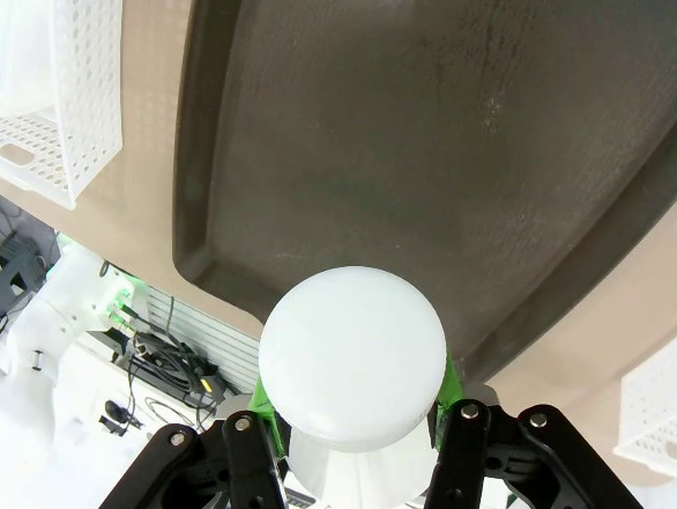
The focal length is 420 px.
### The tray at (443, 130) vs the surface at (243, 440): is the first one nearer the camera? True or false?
False.

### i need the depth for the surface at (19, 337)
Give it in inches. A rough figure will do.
20 inches.

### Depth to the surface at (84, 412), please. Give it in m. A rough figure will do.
1.17 meters.

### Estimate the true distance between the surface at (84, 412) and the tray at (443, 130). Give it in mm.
1452 millimeters.

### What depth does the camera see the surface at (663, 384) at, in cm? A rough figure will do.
25 centimeters.

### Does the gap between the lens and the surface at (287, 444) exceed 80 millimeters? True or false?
True.

